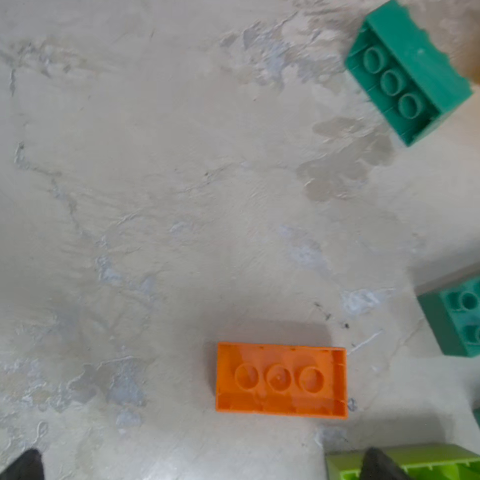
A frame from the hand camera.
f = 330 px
Q1. Trimming the picture strip by strip from its top, does the orange lego at pixel (271, 379) survive longer than the small teal brick at pixel (403, 71)?
A1. yes

Q2. Once the image is turned upside down by a half-turn rotation, is the orange lego at pixel (271, 379) on the left or right of the small teal brick at pixel (403, 71)?
A2. right

Q3. If the orange lego at pixel (271, 379) and the small teal brick at pixel (403, 71) traded places, would the orange lego at pixel (271, 379) then be on the right or left of the small teal brick at pixel (403, 71) in the photo?
A3. right

